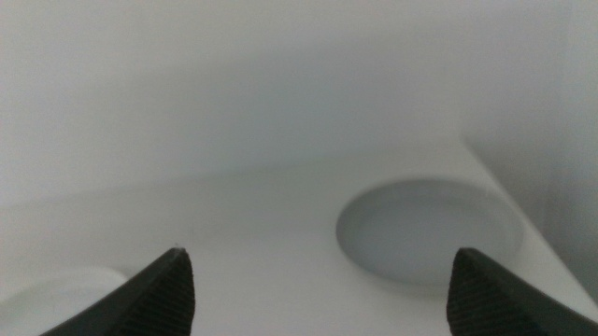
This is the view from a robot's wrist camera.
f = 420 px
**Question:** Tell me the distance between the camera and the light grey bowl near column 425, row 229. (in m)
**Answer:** 0.44 meters

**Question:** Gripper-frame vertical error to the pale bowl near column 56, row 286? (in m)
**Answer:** down 0.21 meters

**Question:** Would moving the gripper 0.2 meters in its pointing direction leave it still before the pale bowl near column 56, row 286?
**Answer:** yes

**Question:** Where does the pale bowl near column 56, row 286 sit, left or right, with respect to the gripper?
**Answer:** left

